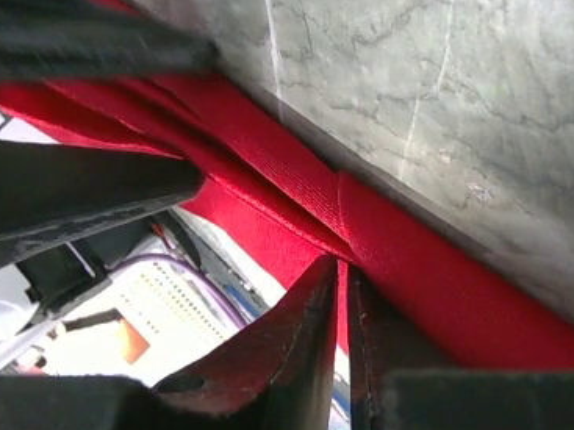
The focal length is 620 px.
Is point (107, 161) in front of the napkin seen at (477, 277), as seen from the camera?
no
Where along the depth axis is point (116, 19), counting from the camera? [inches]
about 5.5 inches
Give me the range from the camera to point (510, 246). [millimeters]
about 92 millimeters
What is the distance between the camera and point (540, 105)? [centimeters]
about 6.5 centimeters
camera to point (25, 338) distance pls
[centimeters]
about 56.9 centimeters
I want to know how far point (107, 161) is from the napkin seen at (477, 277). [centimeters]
about 10.0 centimeters
